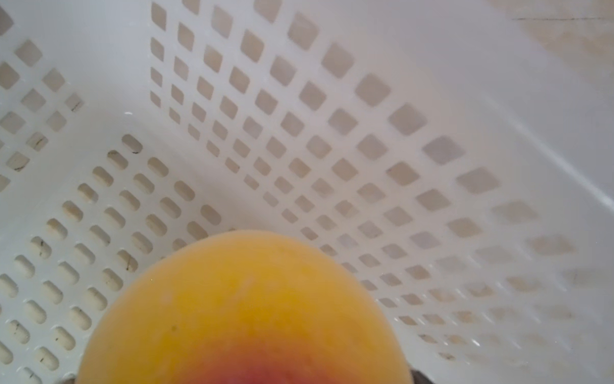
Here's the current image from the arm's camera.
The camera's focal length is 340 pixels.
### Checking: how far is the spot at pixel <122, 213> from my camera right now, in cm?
13.9 cm

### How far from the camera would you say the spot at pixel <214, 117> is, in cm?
12.4 cm

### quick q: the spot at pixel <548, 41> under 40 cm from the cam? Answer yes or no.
yes

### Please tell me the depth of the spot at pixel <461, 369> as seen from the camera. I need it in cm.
15.3 cm

